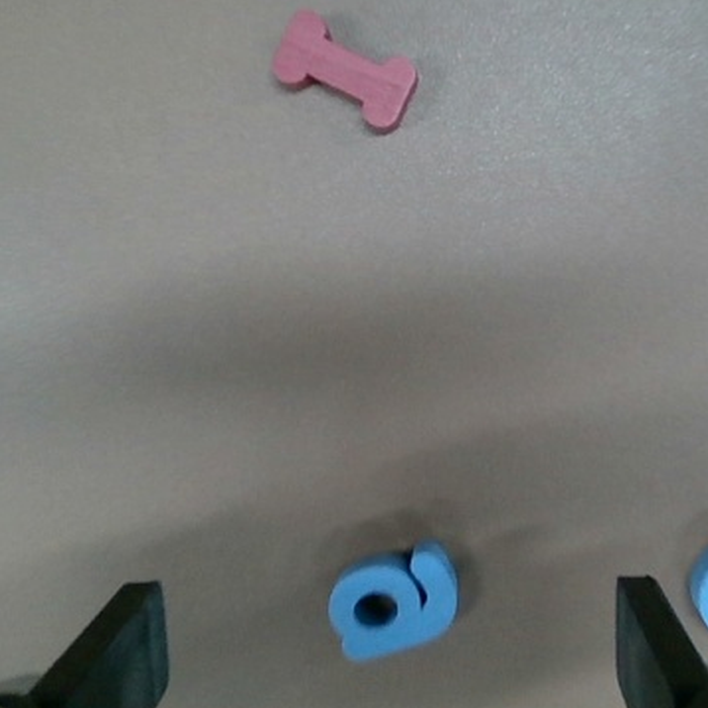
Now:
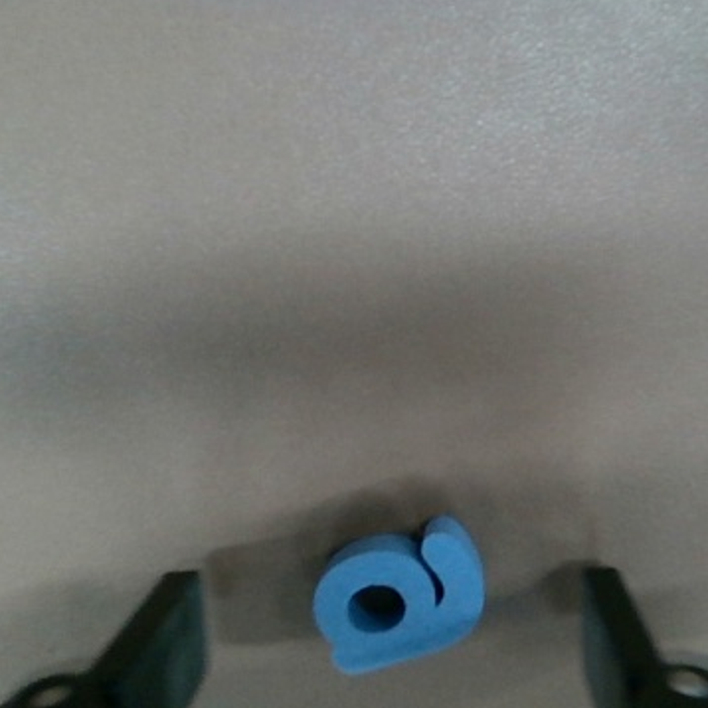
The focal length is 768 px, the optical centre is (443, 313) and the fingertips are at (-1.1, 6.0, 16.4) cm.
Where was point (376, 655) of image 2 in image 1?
[376, 645]
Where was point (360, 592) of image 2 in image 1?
[363, 598]
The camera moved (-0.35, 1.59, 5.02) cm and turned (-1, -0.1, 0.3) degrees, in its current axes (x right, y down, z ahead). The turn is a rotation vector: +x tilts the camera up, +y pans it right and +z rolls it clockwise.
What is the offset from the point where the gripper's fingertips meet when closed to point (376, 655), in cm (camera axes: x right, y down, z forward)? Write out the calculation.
Match in image 1: (376, 645)
Lens distortion: small
Corrected for the turn = (376, 645) rotated by (1, 0.1, -0.3) degrees = (380, 629)
Parallax in y = 629 - 655 = -26 px
Pixels from centre = 629 - 313 = 316 px
Depth = (focal length * move down - pixels from centre * move ahead) / parallax = (768 * 1.59 - 316 * 5.02) / (-26) = (1221.12 - 1586.32) / (-26) = -365.2 / (-26) = 14.0 cm
Right of the camera = (x - centre x) * depth / focal length = (376 - 443) * 14.0 / 768 = -1.2 cm
Down from the camera = (y - centre y) * depth / focal length = (655 - 313) * 14.0 / 768 = 6.2 cm
Offset = (right, down, depth) - fingertips = (-1.2, 6.2, 14.0) - (-1.1, 6.0, 16.4) = (-0.1, 0.2, -2.4) cm
Would the fingertips close on that exact spot? yes
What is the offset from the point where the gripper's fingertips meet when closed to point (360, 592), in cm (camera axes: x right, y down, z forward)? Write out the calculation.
Match in image 1: (363, 598)
Lens distortion: small
Corrected for the turn = (363, 598) rotated by (1, 0.1, -0.3) degrees = (366, 583)
Parallax in y = 583 - 592 = -9 px, too small to triangulate
Depth by eye: about 14.9 cm
Right of the camera = (x - centre x) * depth / focal length = (360 - 443) * 14.9 / 768 = -1.6 cm
Down from the camera = (y - centre y) * depth / focal length = (592 - 313) * 14.9 / 768 = 5.4 cm
Offset = (right, down, depth) - fingertips = (-1.6, 5.4, 14.9) - (-1.1, 6.0, 16.4) = (-0.5, -0.6, -1.5) cm
Would the fingertips close on that exact spot? yes
